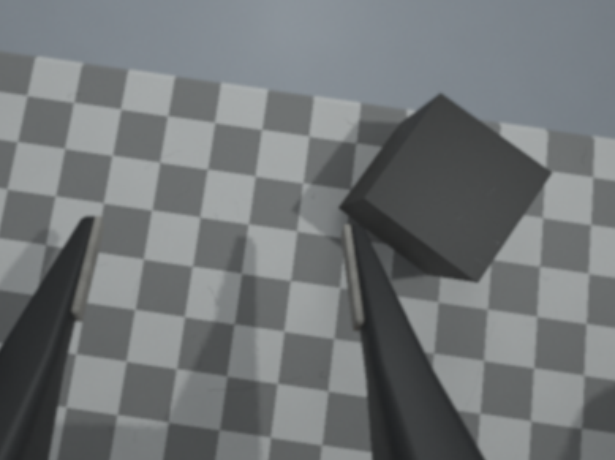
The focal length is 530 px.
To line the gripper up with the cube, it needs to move 2.7 inches to the right.
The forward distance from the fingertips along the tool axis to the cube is 0.8 inches.
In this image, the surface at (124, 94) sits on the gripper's left.
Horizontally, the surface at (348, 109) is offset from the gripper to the right.
